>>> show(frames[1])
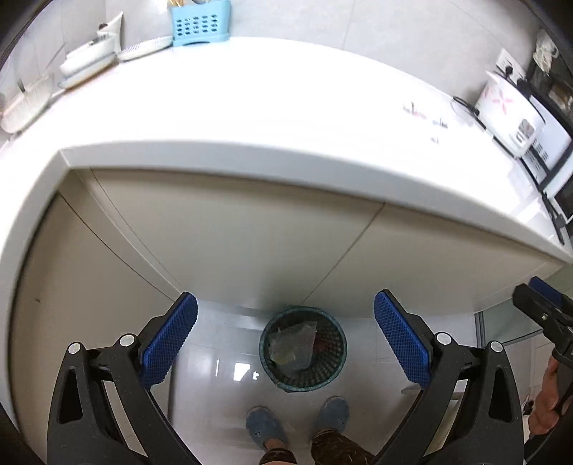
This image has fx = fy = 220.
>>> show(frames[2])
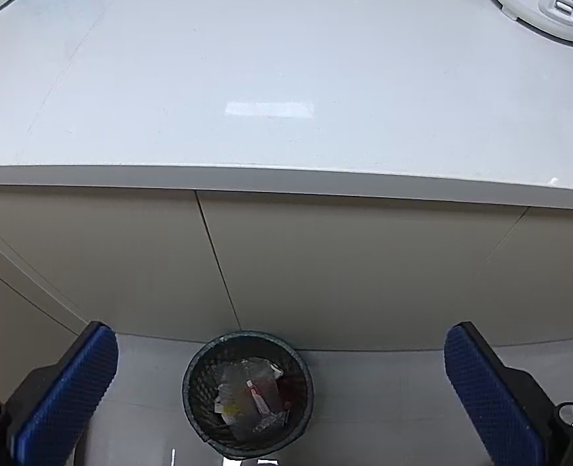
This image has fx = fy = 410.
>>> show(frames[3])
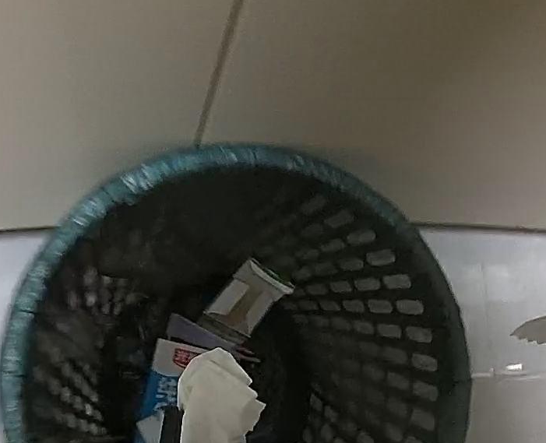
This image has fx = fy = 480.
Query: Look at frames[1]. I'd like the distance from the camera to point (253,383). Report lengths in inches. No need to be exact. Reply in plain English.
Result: I'd say 29 inches.
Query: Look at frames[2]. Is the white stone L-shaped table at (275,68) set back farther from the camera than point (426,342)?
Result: No
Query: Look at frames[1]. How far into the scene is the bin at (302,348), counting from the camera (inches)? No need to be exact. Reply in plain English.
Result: About 30 inches.
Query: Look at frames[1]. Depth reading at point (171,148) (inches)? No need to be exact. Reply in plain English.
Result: Looks like 7 inches.
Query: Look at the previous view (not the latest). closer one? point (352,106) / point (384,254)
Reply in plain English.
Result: Point (352,106) is closer to the camera.
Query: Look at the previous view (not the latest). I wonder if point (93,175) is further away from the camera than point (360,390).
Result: No
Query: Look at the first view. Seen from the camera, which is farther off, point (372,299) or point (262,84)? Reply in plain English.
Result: The farther one is point (372,299).
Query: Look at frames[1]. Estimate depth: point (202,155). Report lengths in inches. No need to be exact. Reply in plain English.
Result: Its depth is about 7 inches.
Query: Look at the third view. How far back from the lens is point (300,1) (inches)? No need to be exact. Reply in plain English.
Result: 7 inches or so.
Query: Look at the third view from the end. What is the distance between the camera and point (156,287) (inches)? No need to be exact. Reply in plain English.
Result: The depth is 22 inches.
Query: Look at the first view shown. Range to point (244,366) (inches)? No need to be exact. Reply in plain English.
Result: Approximately 30 inches.
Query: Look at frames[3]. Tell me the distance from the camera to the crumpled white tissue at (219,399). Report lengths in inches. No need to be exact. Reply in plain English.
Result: About 4 inches from the camera.
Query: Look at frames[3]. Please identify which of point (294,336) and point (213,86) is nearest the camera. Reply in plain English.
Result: Point (213,86) is closer.
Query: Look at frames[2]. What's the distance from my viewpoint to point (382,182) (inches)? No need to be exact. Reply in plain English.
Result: About 15 inches.
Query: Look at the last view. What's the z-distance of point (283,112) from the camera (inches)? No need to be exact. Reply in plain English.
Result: Depth: 10 inches.
